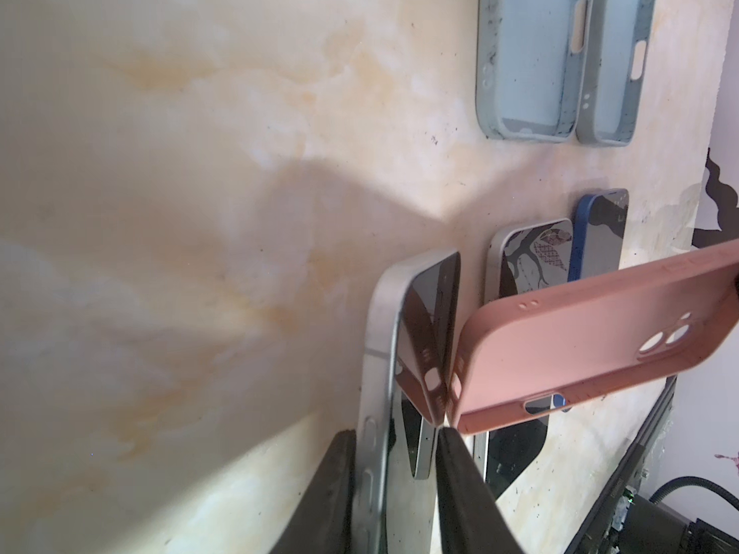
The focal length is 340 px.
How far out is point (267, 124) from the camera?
0.279 ft

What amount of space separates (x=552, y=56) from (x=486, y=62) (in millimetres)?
61

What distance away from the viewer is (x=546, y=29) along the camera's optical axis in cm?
14.6

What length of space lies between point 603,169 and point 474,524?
0.241m

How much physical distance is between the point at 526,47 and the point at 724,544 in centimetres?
47.6

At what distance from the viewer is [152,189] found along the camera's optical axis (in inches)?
2.95

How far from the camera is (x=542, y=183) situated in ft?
0.567

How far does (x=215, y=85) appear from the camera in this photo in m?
0.077

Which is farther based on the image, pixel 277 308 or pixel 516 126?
pixel 516 126

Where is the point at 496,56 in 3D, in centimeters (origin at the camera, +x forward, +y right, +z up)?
(11.9, 4.8, 7.7)

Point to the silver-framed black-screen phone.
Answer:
[380, 337]

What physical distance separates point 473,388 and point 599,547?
1.234 ft

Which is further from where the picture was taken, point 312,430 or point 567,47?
point 567,47

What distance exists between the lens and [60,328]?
0.235 ft

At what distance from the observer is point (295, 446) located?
11.1 cm

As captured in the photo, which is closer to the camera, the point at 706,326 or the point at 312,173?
the point at 312,173

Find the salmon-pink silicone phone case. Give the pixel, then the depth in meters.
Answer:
[586, 337], 0.137 meters

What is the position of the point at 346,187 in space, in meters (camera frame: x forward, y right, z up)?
(0.102, -0.007, 0.026)

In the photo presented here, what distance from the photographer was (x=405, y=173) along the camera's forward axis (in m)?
0.114
